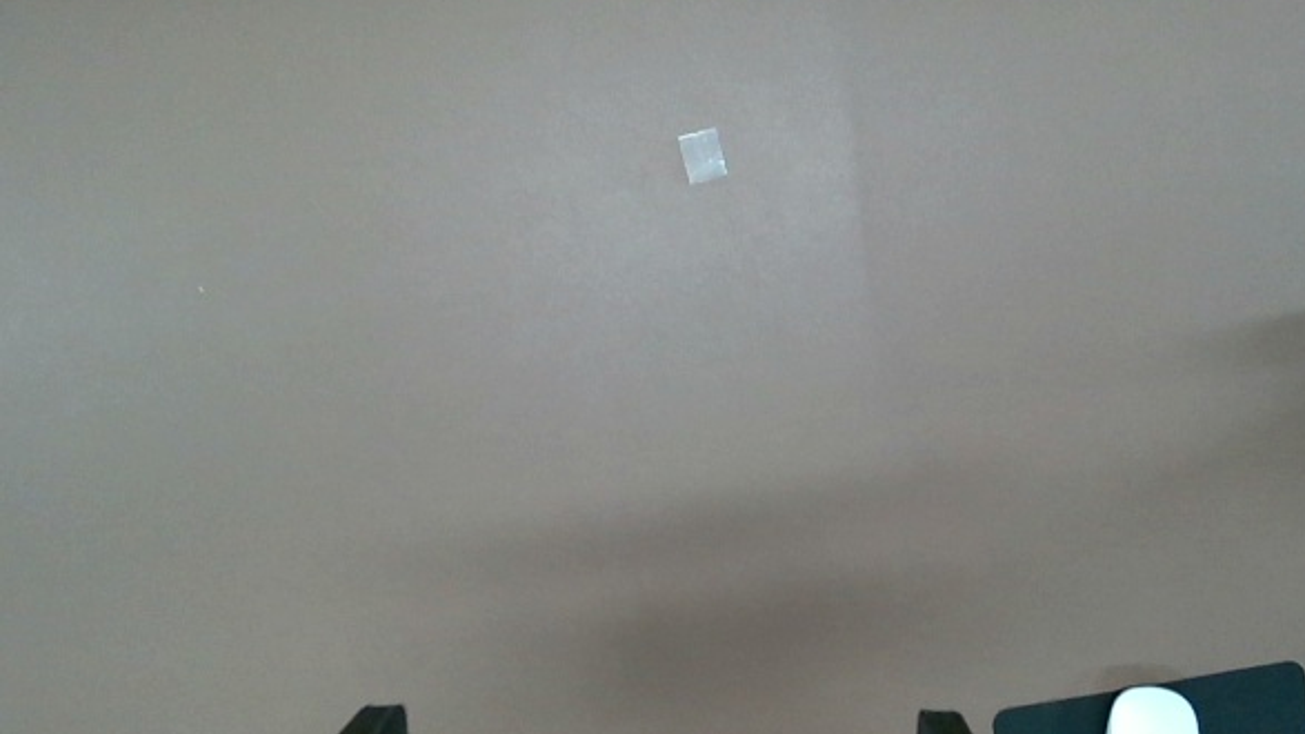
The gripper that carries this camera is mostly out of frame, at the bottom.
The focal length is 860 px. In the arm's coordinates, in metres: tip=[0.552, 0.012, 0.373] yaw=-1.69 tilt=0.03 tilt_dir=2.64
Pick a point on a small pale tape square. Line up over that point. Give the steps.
Small pale tape square: at (705, 159)
Going straight down, the gripper lands at: (709, 432)
Gap right in the picture ≈ 0.001 m
Gap up in the picture ≈ 0.168 m
Picture right, in the arm's axes = (cos(yaw), sin(yaw)) = (cos(-1.69), sin(-1.69)) = (-0.119, -0.993)
Picture up, in the arm's axes = (-sin(yaw), cos(yaw)) = (0.993, -0.119)
Move = gap right × picture right + gap up × picture up = 0.001 × (-0.119, -0.993) + 0.168 × (0.993, -0.119) = (0.167, -0.021) m
Target = tip + move = (0.552, 0.012) + (0.167, -0.021) = (0.719, -0.009) m
Distance to move = √(0.167² + (-0.021)²) = 0.168 m
Lined up to begin with (within 0.02 m)? 0.168 ≥ 0.02, so no
